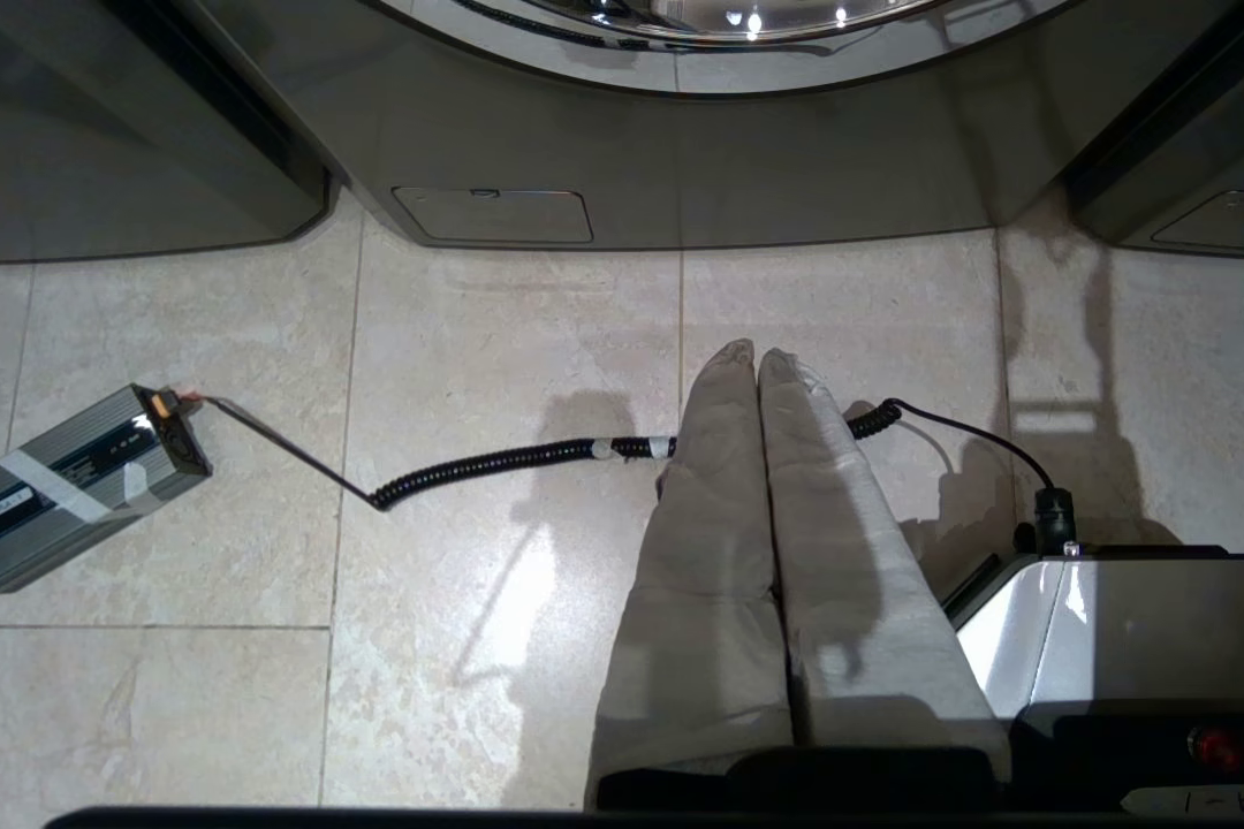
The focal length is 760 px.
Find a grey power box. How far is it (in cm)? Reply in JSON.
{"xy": [90, 476], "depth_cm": 69.3}
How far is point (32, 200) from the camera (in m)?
0.639
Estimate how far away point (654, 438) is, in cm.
73.6
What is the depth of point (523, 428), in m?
0.752
